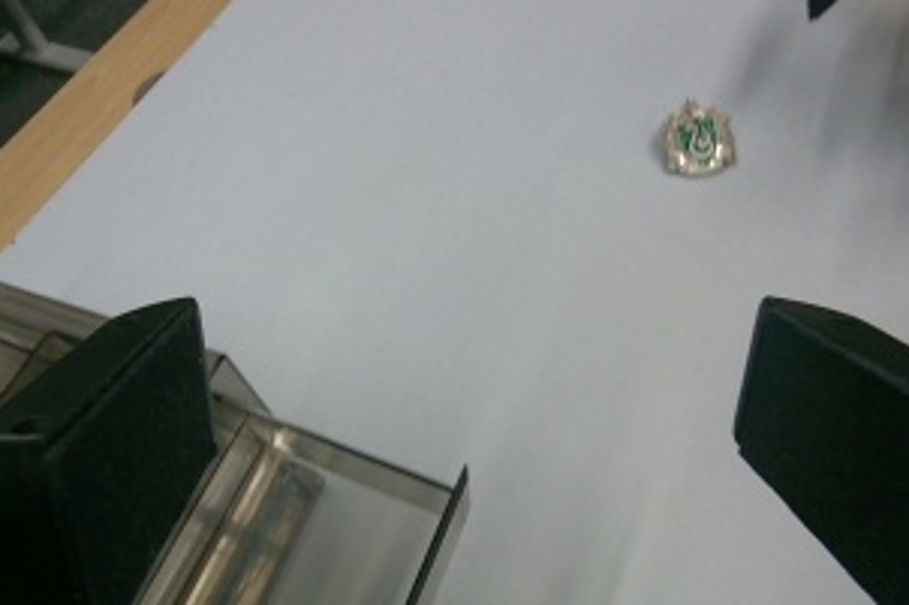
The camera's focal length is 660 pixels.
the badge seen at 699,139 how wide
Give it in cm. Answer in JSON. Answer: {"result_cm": 3.3}
